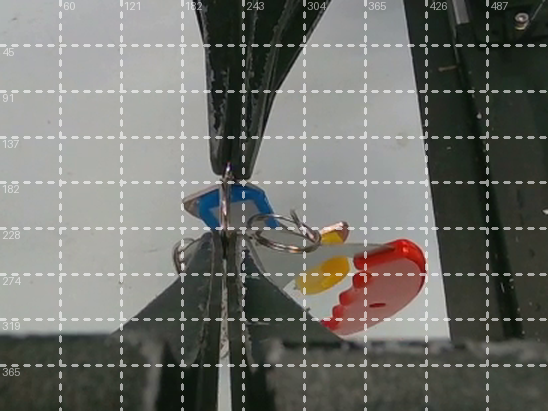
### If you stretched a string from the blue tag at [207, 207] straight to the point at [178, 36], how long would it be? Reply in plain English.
Somewhere around 428 mm.

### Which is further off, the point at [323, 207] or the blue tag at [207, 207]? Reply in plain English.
The point at [323, 207] is further.

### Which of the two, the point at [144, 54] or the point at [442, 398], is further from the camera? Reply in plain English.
The point at [144, 54] is further.

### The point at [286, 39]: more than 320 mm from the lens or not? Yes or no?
no

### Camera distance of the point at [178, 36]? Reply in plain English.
It's roughly 543 mm from the lens.

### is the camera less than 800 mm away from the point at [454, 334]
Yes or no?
yes

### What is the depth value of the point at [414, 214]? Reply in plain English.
Approximately 403 mm.

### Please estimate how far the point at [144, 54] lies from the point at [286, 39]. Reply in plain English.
The distance is about 423 mm.

